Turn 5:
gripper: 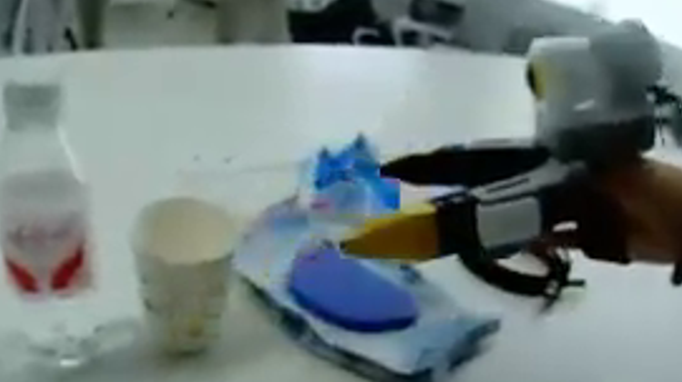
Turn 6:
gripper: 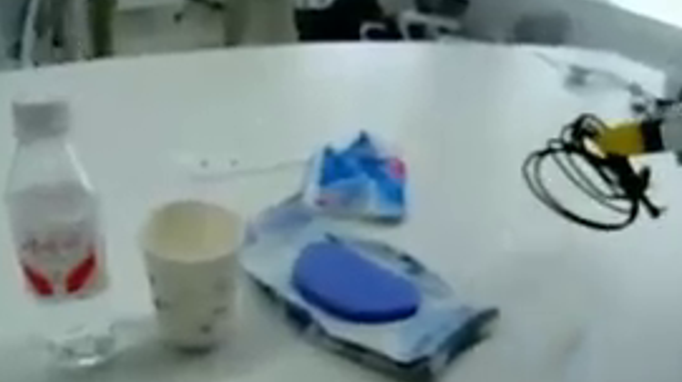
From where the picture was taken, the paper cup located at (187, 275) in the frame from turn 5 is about 11.5 inches away.
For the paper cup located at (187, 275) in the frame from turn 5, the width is 2.1 inches.
